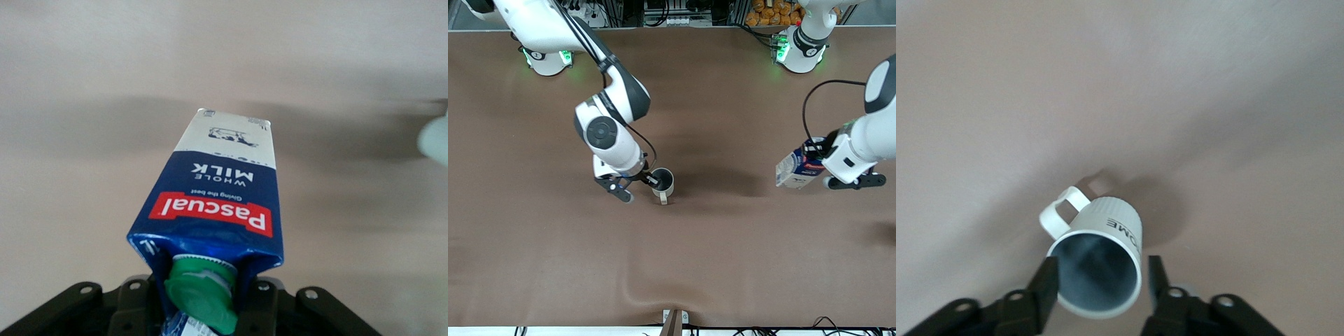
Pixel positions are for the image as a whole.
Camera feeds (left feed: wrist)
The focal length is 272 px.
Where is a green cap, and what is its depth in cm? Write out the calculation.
Pixel: (199, 291)
Edge pixels: (172, 270), (232, 303)
Apparent span = sqrt((232 - 172)**2 + (303 - 270)**2) = 68 px
Actual span ~ 2.9 cm
Distance from the camera = focal length * actual span / apparent span = 272 * 2.9 / 68 = 11.6 cm
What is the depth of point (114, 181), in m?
0.490
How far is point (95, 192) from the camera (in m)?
0.499
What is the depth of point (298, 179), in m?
0.495
